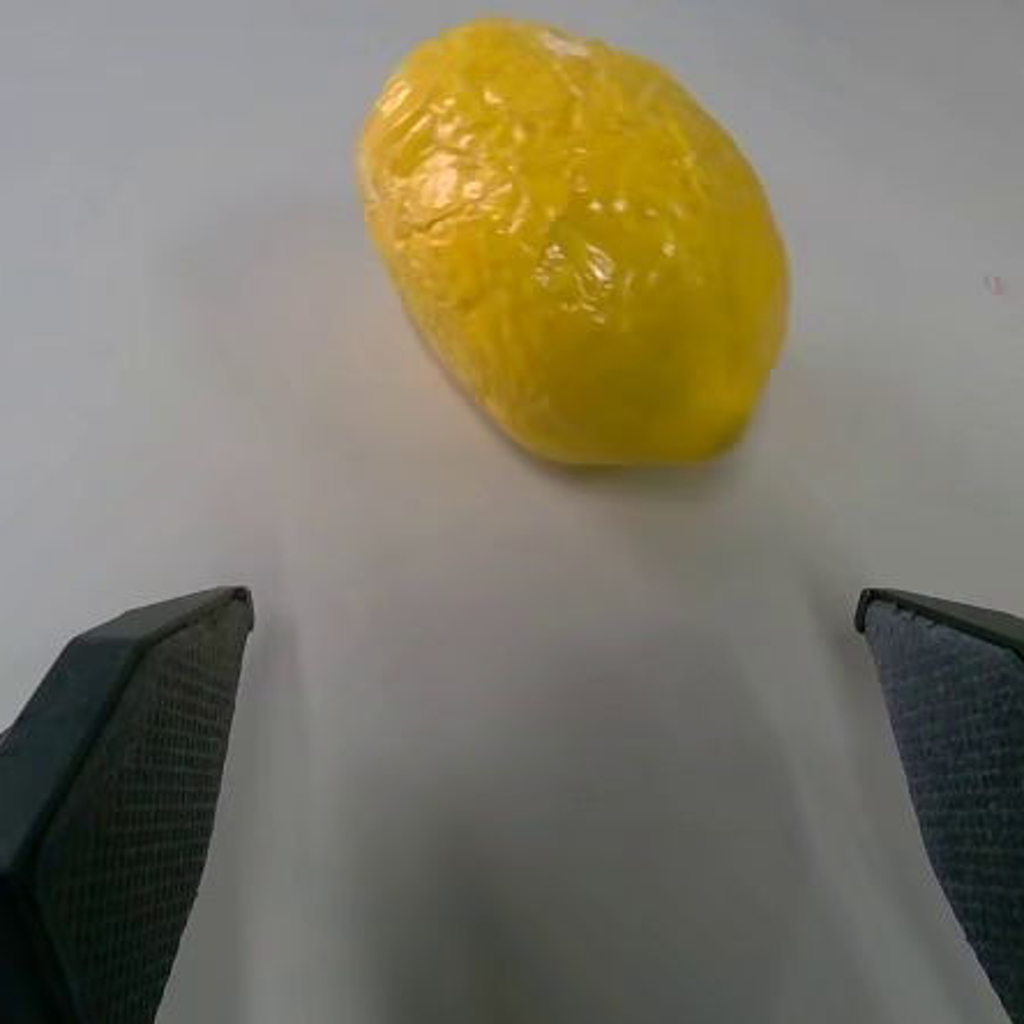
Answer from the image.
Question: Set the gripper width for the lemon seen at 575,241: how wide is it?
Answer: 4.7 cm.

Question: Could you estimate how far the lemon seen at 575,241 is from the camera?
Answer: 10.6 cm.

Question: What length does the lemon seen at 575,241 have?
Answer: 6.6 cm.

